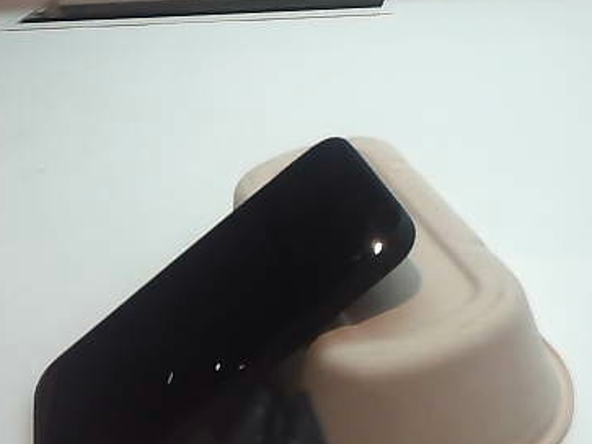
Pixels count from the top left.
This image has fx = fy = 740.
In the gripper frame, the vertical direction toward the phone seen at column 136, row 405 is down.
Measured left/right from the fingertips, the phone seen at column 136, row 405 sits 2.7 in left.
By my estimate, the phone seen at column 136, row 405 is 10.2 in from the camera.
